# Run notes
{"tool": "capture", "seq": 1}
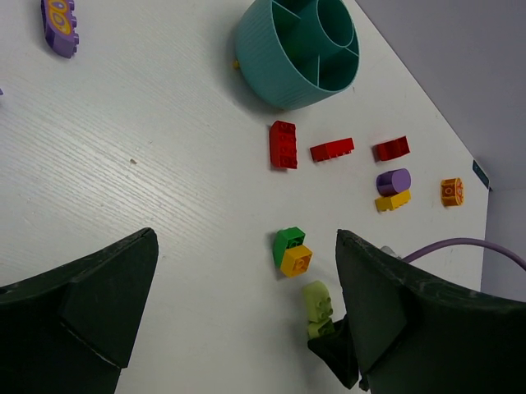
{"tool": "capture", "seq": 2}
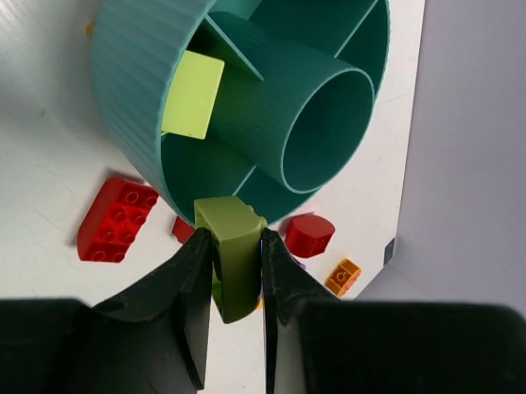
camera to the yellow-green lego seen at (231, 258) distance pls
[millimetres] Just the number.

131

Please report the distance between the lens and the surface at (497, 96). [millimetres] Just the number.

402

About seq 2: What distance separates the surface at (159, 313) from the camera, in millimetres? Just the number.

66

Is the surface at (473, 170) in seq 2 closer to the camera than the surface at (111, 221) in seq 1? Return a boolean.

false

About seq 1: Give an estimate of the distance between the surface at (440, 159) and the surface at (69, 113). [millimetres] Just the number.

741

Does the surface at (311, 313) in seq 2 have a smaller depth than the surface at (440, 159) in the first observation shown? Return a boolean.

true

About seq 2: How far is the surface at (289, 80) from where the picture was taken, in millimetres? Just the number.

150

